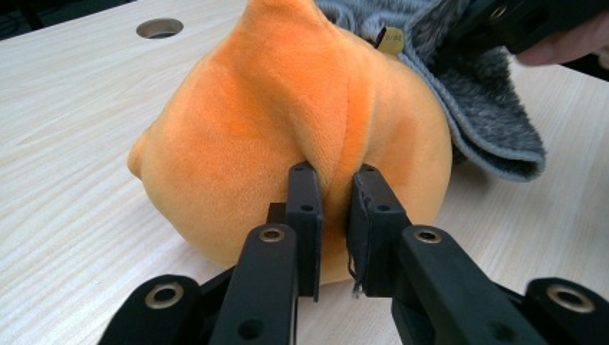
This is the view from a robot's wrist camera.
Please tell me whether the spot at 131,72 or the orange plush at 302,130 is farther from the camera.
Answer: the spot at 131,72
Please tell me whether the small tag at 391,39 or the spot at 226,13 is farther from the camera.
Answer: the spot at 226,13
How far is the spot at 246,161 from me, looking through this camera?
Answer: approx. 10.1cm
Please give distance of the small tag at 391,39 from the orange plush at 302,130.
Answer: approx. 8.1cm
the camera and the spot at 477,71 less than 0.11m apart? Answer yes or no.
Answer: no
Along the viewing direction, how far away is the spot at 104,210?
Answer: approx. 19.1cm
